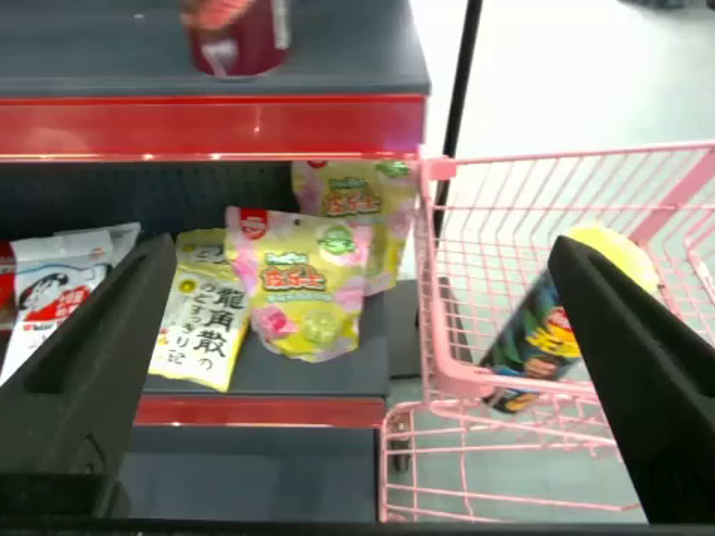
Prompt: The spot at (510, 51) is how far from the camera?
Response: 237.7 centimetres.

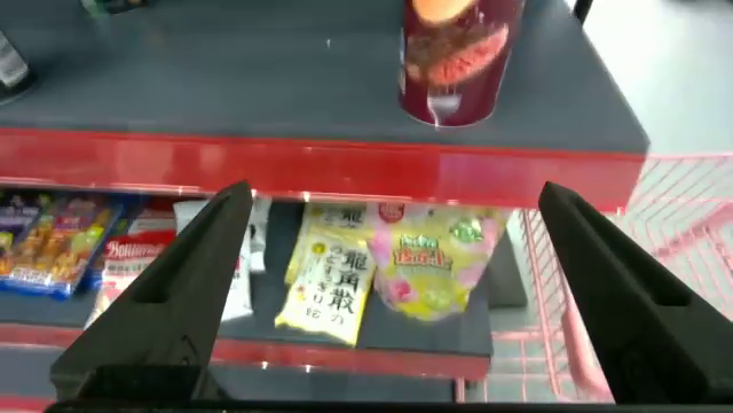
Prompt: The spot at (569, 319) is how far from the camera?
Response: 38.4 centimetres.

